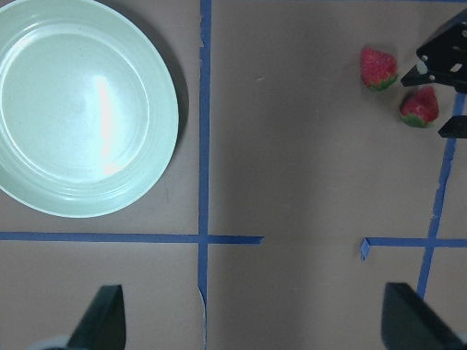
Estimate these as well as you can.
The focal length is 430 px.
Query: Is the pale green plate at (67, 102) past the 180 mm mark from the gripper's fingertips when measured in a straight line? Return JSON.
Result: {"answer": true}
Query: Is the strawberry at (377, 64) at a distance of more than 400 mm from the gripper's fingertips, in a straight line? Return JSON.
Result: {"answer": false}
